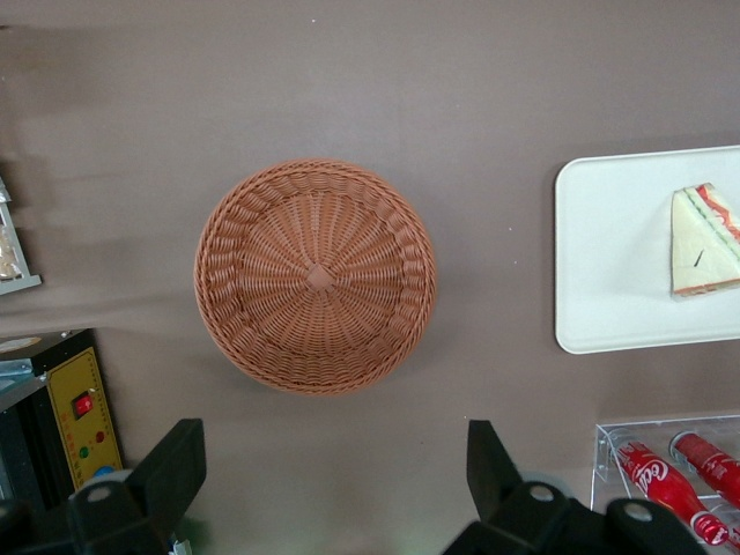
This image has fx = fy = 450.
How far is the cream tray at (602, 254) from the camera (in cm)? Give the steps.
Real size ~ 26.4 cm
Opposite edges: (647, 154), (647, 346)
Size in the image = 346 - 154 = 192 px
Depth = focal length * real size / size in the image = 450 * 26.4 / 192 = 61.9 cm
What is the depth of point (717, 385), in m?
0.651
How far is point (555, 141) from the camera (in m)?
0.576
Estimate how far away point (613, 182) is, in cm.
58.6
